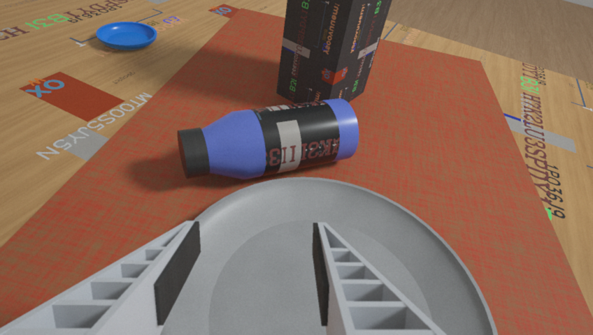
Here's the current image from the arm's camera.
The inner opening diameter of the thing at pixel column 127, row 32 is 5.0 centimeters.
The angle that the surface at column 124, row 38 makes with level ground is 0 deg.
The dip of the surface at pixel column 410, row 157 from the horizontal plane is 0 deg.
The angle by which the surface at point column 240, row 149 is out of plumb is 32 deg.
